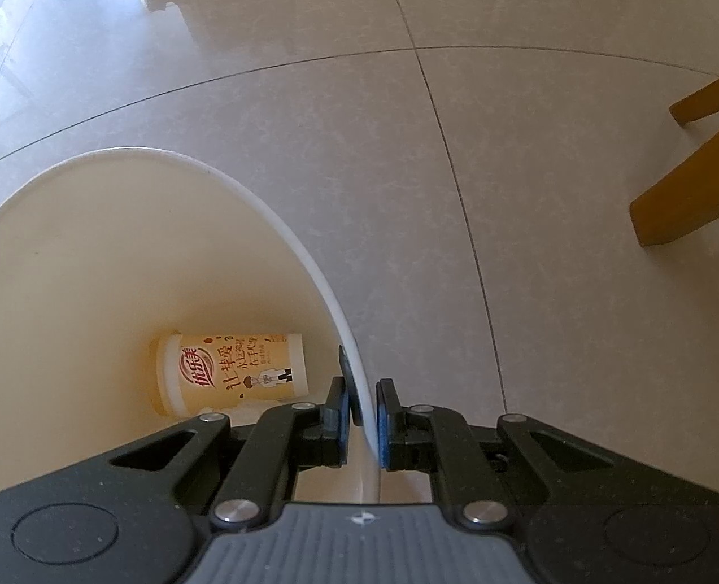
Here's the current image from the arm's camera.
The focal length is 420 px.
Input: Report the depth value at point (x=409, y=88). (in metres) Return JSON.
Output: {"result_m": 0.572}
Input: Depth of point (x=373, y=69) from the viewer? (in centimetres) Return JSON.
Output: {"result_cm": 58.3}
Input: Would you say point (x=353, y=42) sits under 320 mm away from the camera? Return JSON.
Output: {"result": false}
